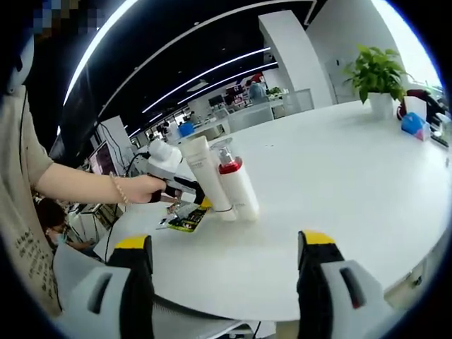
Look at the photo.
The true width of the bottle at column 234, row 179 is 4.7 centimeters.
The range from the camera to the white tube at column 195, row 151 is 25.6 centimeters.
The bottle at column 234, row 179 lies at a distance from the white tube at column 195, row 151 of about 8.5 centimeters.
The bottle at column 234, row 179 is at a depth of 24.1 centimeters.
